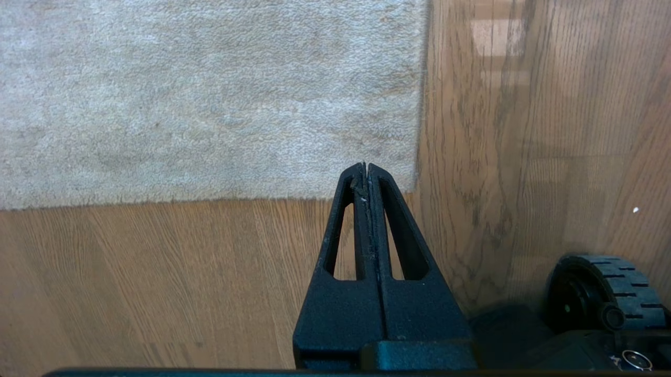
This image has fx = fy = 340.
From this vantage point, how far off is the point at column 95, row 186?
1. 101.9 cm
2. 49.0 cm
2.
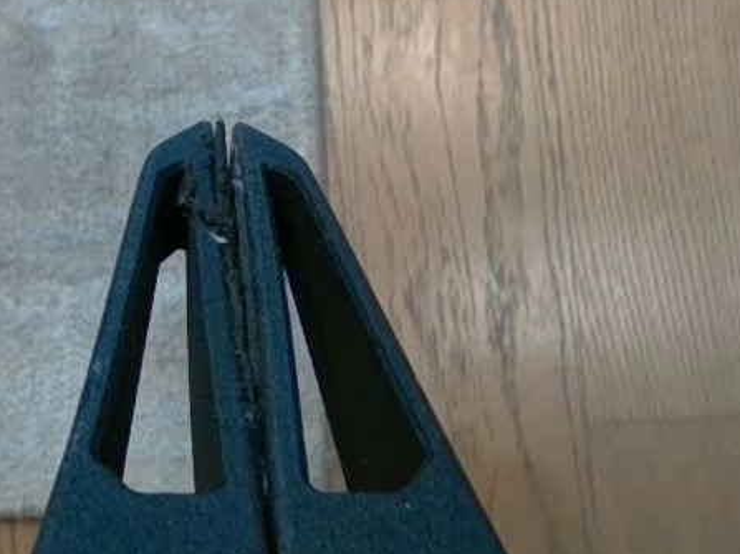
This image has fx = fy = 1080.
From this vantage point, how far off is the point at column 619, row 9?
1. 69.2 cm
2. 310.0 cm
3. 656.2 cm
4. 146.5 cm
1.
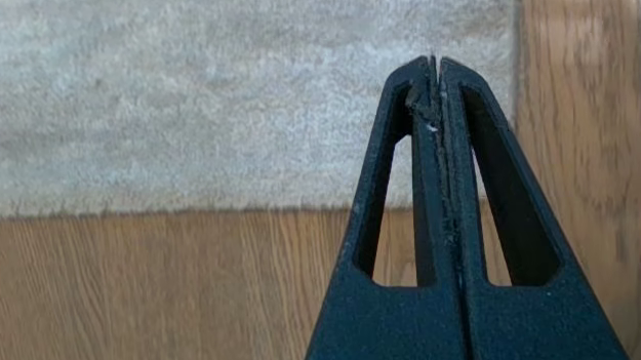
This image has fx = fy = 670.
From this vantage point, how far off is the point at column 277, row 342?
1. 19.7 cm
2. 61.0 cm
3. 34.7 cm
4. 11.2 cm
2.
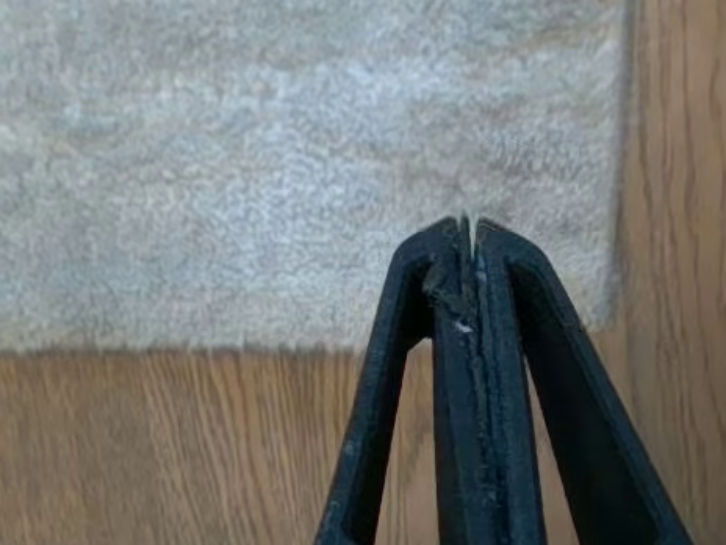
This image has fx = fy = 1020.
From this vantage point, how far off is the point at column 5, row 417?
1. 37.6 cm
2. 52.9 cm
2.
